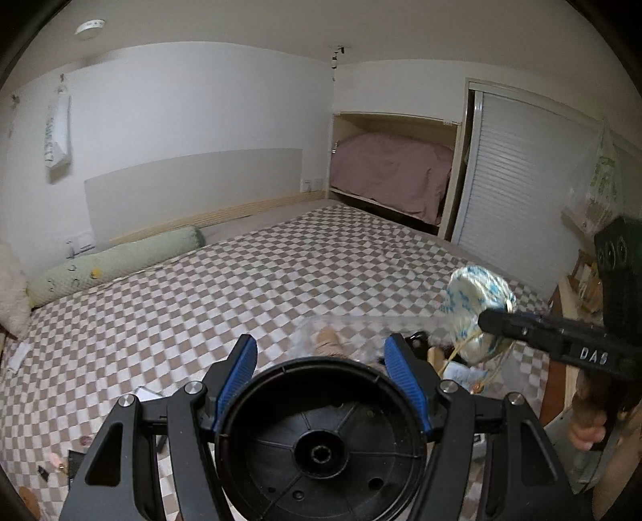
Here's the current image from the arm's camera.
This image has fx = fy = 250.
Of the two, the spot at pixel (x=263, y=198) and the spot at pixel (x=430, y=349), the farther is the spot at pixel (x=263, y=198).
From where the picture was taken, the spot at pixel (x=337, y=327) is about 41.9cm away.
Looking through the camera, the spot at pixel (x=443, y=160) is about 98.3cm away.
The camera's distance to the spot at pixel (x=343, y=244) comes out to 107.3cm.
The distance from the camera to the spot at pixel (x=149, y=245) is 84.9cm.
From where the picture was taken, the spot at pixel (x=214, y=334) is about 60.4cm away.
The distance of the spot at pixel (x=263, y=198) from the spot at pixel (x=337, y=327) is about 106.2cm.
